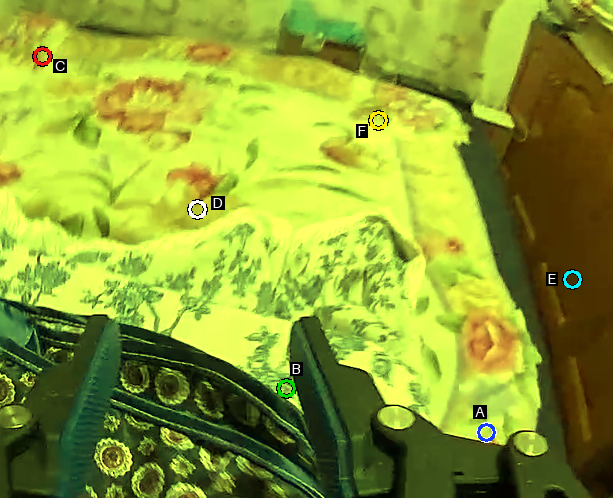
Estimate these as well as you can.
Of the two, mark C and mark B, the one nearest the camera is mark B.
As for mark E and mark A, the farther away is mark E.
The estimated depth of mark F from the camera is 44.1 in.
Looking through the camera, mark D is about 28.8 in away.
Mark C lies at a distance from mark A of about 50.5 in.
